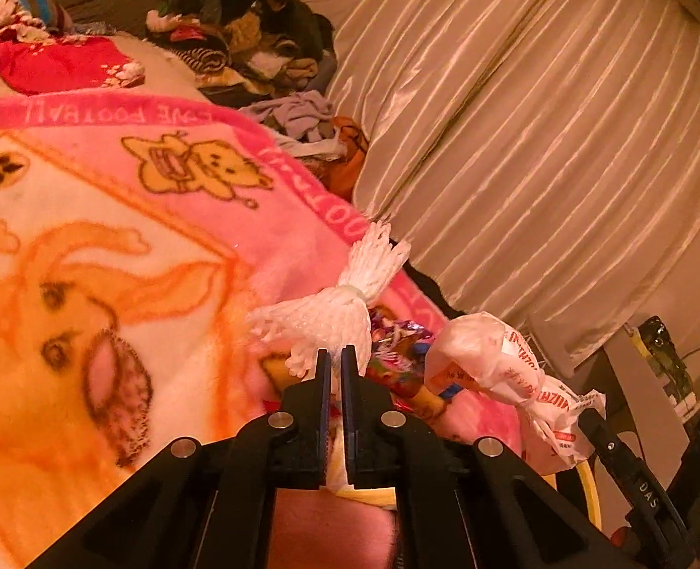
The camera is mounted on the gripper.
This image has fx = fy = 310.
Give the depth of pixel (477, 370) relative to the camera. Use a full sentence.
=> In camera coordinates, pixel (477, 370) has a depth of 6.7 inches.
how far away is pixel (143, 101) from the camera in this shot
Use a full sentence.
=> Pixel (143, 101) appears at a camera distance of 15.3 inches.
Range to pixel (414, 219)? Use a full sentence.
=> The z-distance from the camera to pixel (414, 219) is 59.3 inches.
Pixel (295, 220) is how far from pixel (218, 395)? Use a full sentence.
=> The direct distance between pixel (218, 395) and pixel (295, 220) works out to 10.4 inches.
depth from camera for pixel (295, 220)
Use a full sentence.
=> Along the camera's viewing axis, pixel (295, 220) is 15.2 inches out.
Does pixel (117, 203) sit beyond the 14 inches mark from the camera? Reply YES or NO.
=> NO
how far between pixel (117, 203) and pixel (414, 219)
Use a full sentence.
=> Measured in 3D, the distance from pixel (117, 203) to pixel (414, 219) is 55.4 inches.
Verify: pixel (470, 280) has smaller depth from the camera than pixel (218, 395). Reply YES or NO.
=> NO
